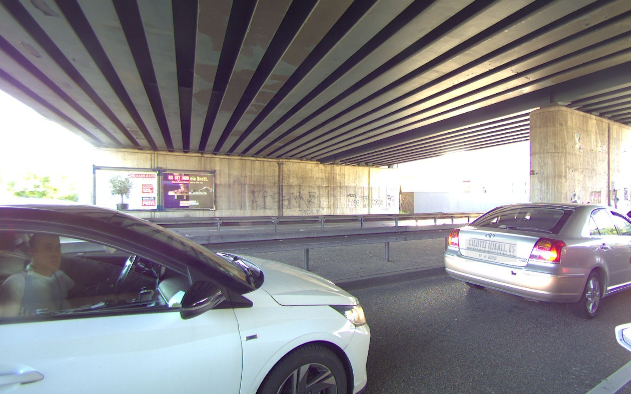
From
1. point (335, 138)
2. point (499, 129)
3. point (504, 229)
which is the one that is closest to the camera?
point (504, 229)

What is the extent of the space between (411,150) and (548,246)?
23.4m

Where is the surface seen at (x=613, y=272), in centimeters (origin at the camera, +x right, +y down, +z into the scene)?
(418, 100, 457)

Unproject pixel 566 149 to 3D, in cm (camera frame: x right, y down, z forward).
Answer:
(949, -185, 1236)

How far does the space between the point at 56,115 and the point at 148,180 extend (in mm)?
8062

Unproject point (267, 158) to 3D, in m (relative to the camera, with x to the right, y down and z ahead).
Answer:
(-4.25, -3.31, 27.15)

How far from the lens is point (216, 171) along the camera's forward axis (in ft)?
81.8

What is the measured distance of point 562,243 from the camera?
399cm

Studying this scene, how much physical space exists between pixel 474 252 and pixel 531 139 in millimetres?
10505

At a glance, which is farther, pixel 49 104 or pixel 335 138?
pixel 335 138

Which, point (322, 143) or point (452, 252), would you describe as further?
point (322, 143)

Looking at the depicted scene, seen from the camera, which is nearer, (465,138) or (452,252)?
(452,252)

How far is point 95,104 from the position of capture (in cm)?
1308

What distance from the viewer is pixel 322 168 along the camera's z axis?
29857 mm

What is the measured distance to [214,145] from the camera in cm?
2552

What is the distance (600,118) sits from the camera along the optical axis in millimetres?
13936

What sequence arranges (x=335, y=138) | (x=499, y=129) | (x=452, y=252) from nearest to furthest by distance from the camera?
1. (x=452, y=252)
2. (x=499, y=129)
3. (x=335, y=138)

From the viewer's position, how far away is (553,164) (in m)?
12.1

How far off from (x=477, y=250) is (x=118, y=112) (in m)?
15.3

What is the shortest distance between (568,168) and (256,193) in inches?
802

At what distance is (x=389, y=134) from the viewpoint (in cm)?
2277

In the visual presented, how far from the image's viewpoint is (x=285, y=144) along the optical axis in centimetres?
2286

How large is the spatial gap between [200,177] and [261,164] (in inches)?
194
